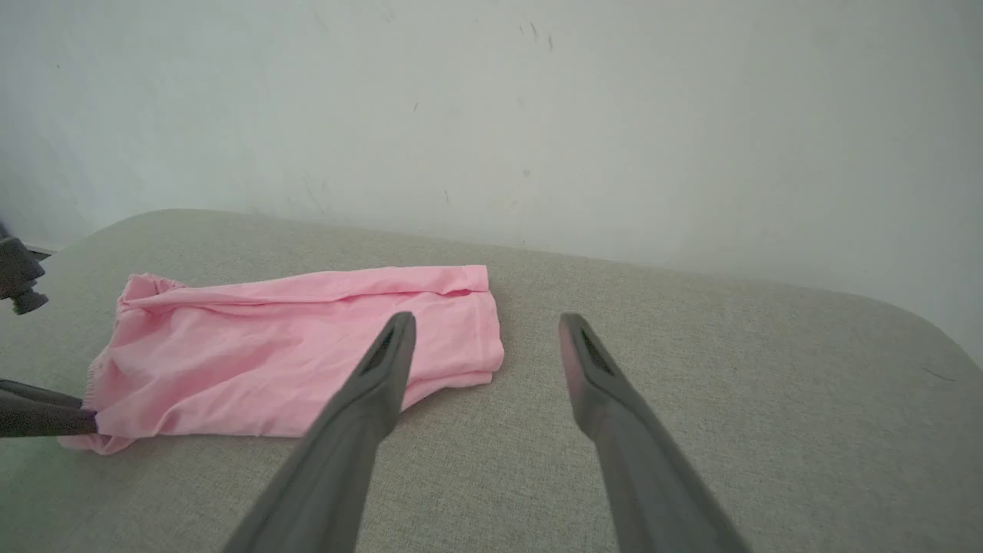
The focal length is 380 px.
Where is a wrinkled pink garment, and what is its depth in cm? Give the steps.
Position in the image: (226, 359)
Edge pixels: (89, 367), (499, 329)
Apparent span = √((499 − 89)² + (367 − 329)²) = 412 px
True span ≈ 29.7 cm
Depth = focal length × true span ÷ apparent span = 380 × 29.7 ÷ 412 = 27.4 cm
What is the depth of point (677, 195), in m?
0.472
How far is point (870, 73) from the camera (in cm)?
34.8
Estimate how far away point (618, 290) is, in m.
0.364
